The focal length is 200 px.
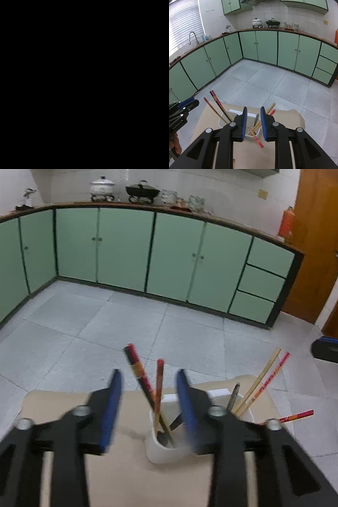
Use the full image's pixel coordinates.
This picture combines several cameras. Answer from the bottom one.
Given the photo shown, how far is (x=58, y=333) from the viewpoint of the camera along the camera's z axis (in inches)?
45.77

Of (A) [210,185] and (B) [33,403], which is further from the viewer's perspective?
(A) [210,185]

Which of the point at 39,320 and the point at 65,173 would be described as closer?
the point at 39,320

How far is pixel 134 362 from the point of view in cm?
20.5

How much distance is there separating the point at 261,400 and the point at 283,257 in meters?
1.28

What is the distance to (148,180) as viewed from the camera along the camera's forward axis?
1445 millimetres

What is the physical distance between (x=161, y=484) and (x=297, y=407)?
121.7 centimetres

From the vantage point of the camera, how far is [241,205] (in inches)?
57.92

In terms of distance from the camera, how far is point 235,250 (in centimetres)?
128.5

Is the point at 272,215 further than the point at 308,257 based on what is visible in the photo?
No

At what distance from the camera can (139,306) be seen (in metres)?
1.58

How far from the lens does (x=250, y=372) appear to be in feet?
4.06

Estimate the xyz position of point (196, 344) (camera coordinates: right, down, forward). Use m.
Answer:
(0.188, 0.042, 1.350)

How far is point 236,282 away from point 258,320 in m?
0.42

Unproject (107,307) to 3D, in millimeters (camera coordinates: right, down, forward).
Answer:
(-488, -239, 1486)

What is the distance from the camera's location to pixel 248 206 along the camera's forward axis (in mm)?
1455

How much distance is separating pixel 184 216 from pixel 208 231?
20.2 cm

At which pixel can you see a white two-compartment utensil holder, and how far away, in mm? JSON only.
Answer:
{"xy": [164, 450], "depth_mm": 208}

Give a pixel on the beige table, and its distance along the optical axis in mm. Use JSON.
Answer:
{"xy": [148, 494], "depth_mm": 244}
